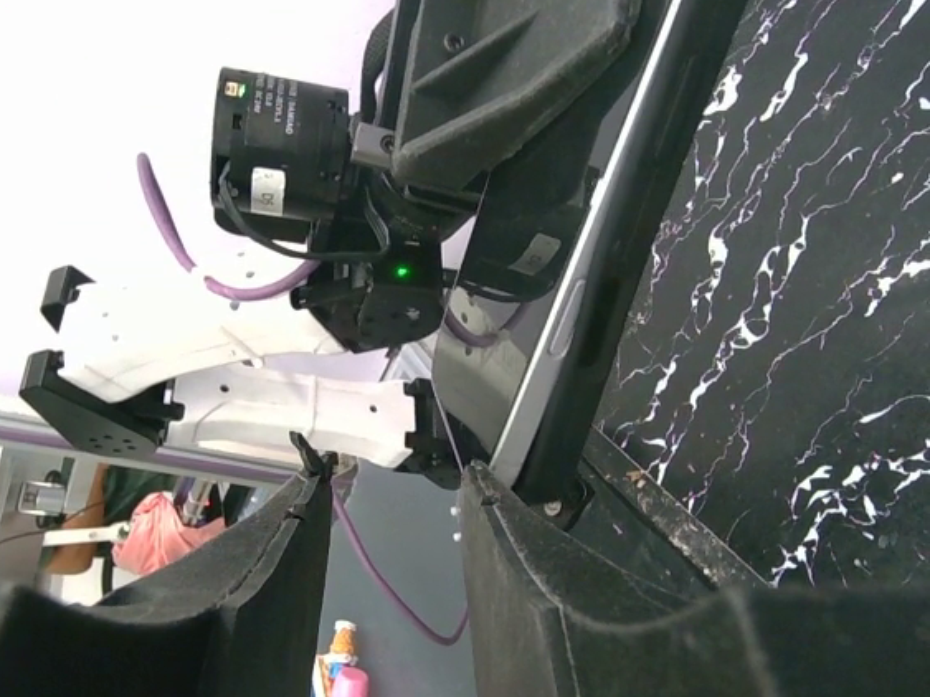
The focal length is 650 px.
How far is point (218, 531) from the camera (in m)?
1.398
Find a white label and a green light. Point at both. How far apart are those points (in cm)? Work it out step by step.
White label: at (266, 190), depth ≈ 26.1 cm
Green light: at (402, 270), depth ≈ 30.6 cm
Gap across the image ≈ 6.0 cm
Depth gap = 30.6 − 26.1 = 4.5 cm
Distance = √(gap across the image² + depth gap²) = √(6.0² + 4.5²) = 7.5 cm
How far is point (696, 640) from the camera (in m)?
0.039
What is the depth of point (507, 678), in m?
0.087
